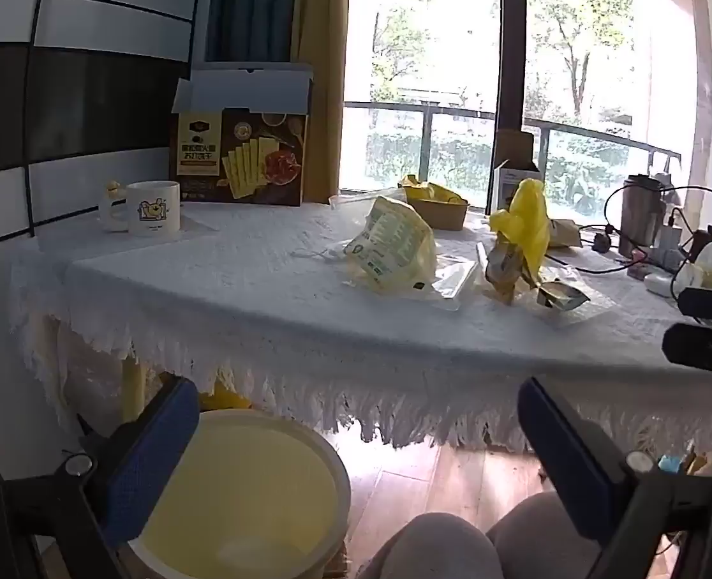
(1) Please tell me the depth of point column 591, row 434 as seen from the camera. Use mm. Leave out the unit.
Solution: 75
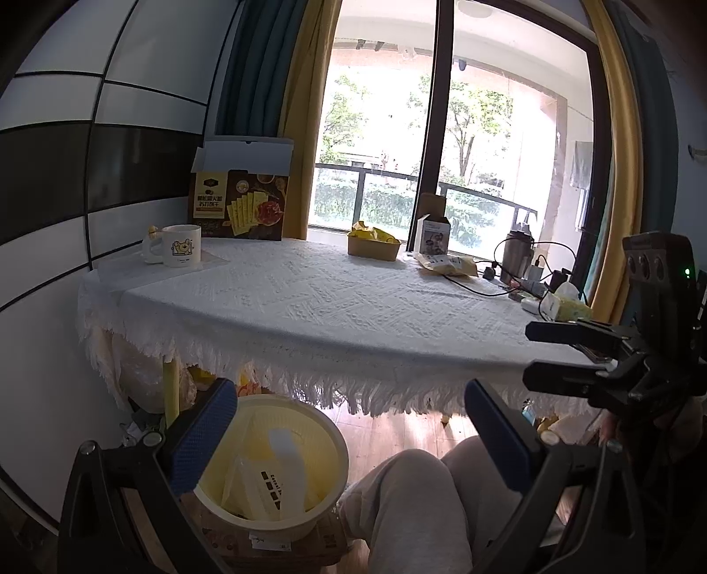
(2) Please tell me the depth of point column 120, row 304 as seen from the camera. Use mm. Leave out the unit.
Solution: 379
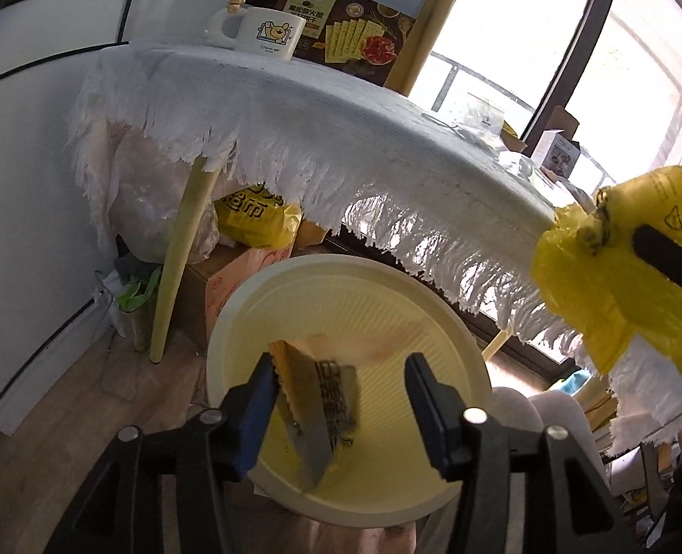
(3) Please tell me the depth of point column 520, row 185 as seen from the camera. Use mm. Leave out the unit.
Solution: 267
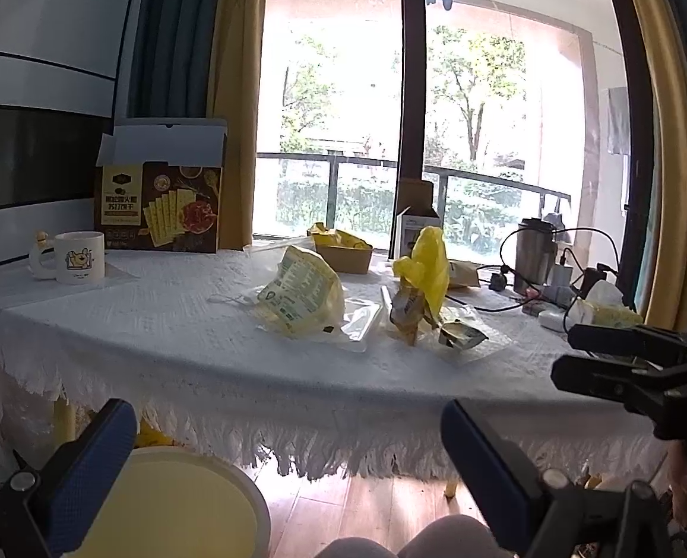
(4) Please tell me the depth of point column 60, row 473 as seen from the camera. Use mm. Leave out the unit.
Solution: 55
